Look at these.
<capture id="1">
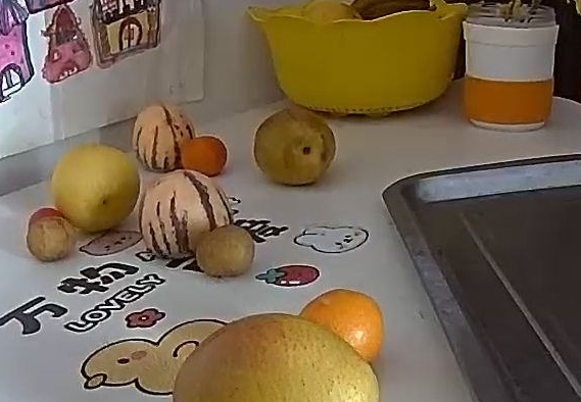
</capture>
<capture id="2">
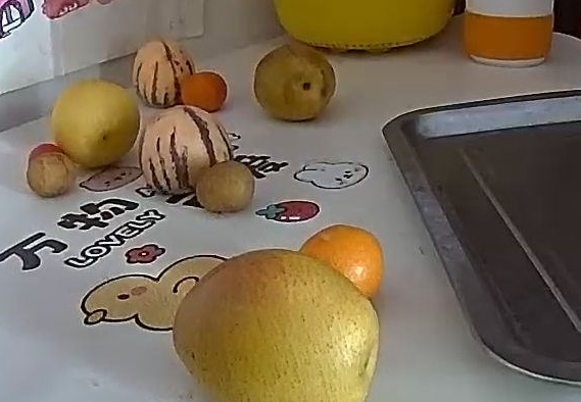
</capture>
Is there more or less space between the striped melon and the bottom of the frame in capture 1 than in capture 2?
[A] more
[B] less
B
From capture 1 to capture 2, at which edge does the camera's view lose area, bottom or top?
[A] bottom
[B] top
B
